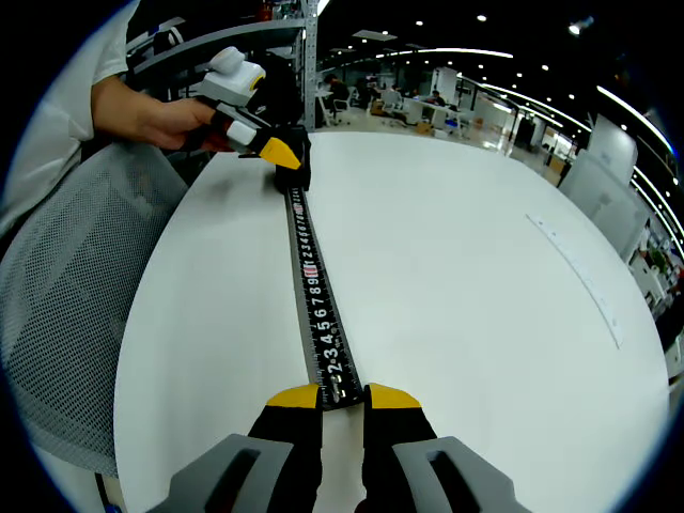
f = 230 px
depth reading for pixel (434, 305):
173 mm
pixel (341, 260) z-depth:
208 mm
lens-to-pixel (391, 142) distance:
533 mm
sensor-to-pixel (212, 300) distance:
164 mm
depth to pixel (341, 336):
144 mm
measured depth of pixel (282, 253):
211 mm
